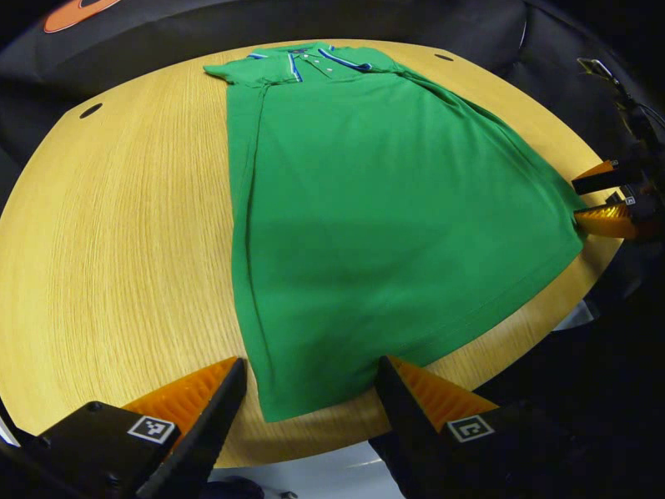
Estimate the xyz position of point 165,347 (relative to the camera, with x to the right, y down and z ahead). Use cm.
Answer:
(-9.8, 6.5, 12.5)

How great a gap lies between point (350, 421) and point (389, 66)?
1.553 ft

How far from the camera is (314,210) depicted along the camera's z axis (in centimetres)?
17.5

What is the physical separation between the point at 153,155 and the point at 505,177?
339 millimetres

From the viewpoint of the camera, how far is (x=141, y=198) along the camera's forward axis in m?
0.18

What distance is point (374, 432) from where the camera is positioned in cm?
11.7

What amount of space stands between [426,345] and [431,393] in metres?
0.05

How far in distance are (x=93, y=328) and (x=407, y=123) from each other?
33.4 centimetres

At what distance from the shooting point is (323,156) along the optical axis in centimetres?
19.8

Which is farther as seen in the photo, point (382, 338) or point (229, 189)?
point (229, 189)

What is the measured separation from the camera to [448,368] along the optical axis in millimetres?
135

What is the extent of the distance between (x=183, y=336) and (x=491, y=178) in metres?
0.28

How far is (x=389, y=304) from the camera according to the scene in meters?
0.15

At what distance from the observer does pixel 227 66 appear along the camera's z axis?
298 mm

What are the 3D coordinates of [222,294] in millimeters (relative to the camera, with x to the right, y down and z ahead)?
(-64, 30, 145)

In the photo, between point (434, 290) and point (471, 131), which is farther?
point (471, 131)

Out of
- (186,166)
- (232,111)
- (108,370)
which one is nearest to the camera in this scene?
(108,370)

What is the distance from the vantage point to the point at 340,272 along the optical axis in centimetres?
15.5

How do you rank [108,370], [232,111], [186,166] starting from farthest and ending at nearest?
[232,111], [186,166], [108,370]

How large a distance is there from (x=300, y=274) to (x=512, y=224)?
17.6 centimetres

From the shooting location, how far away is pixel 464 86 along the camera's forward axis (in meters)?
0.33

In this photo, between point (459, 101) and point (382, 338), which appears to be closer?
point (382, 338)

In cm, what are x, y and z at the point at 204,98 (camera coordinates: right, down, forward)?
(-15.9, -22.2, 25.9)
